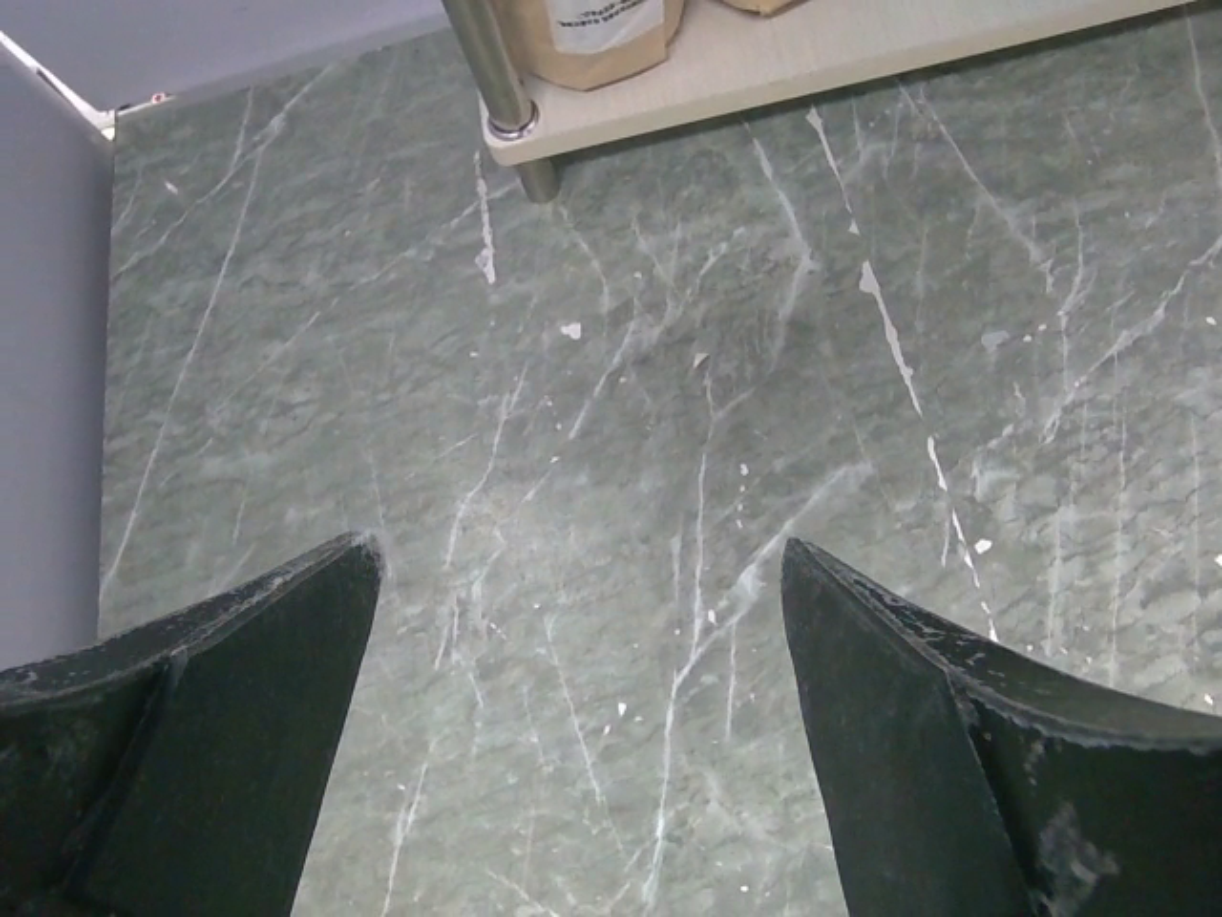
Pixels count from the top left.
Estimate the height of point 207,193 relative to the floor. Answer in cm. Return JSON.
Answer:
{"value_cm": 0.0}
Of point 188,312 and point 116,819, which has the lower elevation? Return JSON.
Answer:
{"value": "point 188,312"}
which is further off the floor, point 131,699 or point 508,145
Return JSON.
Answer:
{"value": "point 131,699"}
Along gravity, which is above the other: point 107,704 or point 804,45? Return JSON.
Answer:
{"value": "point 107,704"}
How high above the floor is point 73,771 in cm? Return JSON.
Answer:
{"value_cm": 34.2}
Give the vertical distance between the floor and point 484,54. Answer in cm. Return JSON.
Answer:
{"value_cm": 11.9}
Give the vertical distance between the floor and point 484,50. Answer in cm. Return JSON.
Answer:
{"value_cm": 12.2}
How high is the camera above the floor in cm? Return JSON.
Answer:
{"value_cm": 40.7}
